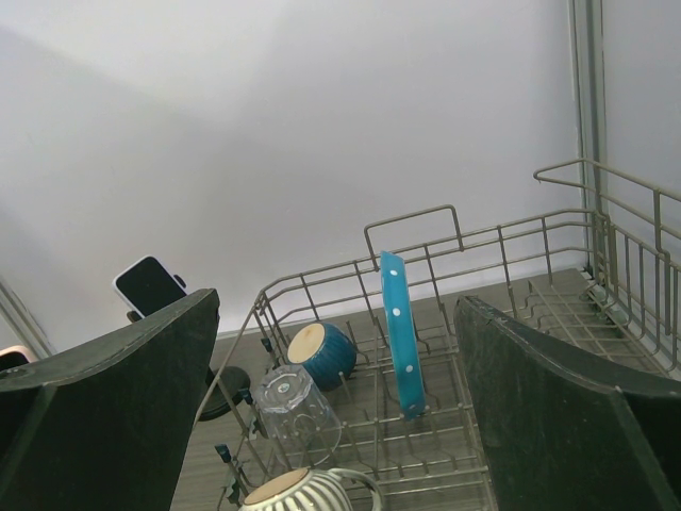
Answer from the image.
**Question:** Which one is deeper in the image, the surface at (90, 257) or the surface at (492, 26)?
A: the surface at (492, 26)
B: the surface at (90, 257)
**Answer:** B: the surface at (90, 257)

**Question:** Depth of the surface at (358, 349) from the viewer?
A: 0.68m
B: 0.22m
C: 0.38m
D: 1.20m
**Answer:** A: 0.68m

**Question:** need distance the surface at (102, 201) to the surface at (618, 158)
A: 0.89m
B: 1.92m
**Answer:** A: 0.89m

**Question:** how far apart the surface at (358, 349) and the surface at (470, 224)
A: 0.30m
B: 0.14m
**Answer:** A: 0.30m

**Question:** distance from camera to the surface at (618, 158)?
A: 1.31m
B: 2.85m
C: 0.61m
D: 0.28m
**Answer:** C: 0.61m

